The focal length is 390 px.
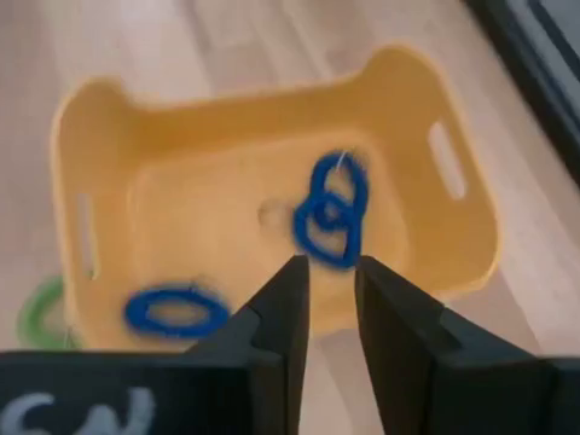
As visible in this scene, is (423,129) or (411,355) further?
(423,129)

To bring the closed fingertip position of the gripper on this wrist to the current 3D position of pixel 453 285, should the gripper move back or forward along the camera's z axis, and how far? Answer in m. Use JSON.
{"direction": "forward", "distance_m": 0.086}

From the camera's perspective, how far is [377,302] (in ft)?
0.284

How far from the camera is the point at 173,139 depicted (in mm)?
253

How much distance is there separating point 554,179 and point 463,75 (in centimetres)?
11.6

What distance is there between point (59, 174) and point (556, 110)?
0.364m

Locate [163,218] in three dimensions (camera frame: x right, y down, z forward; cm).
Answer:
(-8.2, 0.0, 25.6)

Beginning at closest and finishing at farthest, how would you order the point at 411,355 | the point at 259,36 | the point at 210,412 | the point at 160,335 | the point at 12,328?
the point at 210,412 < the point at 411,355 < the point at 160,335 < the point at 12,328 < the point at 259,36

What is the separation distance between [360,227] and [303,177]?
0.176 feet

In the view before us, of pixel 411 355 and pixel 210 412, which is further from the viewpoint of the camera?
pixel 411 355

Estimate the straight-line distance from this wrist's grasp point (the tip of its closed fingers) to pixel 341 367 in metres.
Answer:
0.159

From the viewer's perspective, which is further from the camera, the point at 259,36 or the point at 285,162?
the point at 259,36

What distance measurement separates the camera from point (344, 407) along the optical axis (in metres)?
0.241

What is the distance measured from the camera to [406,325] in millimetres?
70

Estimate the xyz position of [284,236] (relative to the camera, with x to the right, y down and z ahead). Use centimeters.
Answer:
(-0.4, 1.3, 26.4)

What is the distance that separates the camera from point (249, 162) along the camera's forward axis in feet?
0.902

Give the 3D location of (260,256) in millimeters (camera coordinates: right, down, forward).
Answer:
(-19, 26, 258)

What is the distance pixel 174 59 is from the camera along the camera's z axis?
304mm

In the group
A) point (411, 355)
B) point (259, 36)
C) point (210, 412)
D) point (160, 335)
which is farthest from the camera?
point (259, 36)

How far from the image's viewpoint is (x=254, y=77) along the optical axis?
308 millimetres

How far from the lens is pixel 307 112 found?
10.65 inches

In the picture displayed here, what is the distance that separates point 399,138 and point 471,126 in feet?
0.329

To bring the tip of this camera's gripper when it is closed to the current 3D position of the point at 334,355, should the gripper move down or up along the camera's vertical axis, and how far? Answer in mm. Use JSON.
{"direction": "down", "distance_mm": 69}

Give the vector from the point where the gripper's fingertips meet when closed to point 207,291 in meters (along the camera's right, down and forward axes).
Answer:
(-0.062, 0.027, 0.132)

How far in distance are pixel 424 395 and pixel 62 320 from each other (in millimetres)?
239

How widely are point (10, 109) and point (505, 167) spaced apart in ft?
1.246

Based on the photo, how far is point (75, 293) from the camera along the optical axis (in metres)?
0.166
